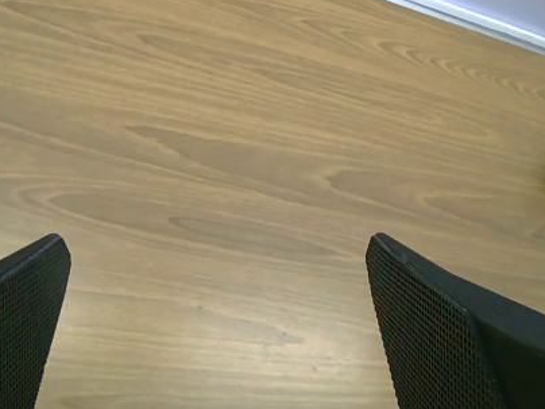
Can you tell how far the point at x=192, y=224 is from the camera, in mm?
I'd estimate 443 millimeters.

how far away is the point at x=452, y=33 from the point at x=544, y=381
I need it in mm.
It's about 626 millimeters.

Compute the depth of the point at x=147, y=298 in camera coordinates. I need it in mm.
Depth: 413 millimeters.

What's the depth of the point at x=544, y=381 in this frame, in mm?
68 millimeters, roughly.

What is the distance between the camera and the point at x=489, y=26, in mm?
Looks like 651 millimeters.

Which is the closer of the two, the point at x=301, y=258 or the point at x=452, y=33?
The point at x=301, y=258 is the nearer one.

